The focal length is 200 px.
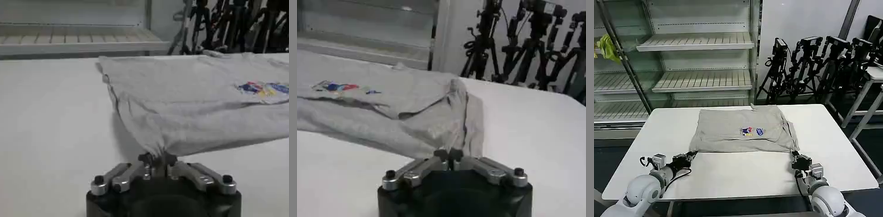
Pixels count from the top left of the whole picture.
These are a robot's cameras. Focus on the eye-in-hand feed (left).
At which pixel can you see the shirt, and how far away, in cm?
(209, 111), 32.6 cm

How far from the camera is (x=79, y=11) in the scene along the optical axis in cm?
109.8

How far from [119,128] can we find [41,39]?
30.92 inches

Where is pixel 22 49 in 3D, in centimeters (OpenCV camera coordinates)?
(-48.8, -23.3, 77.3)

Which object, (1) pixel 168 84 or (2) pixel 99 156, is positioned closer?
(2) pixel 99 156

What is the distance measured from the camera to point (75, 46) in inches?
32.79

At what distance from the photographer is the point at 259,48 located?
1318 mm

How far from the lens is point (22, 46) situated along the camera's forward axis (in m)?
0.768

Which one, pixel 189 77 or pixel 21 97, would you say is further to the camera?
pixel 189 77

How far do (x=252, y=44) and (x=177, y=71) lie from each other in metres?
1.243

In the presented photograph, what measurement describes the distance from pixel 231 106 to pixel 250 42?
4.519 feet

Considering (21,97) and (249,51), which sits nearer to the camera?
(21,97)

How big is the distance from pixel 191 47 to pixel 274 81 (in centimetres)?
75.9

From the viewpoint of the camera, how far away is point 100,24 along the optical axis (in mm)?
1172

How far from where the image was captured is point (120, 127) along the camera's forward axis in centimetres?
28.0

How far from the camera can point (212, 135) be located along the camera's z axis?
27.7 cm

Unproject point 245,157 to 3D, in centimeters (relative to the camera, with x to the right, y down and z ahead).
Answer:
(12.9, 6.3, 24.5)

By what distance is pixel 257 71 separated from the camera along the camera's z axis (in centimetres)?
51.9
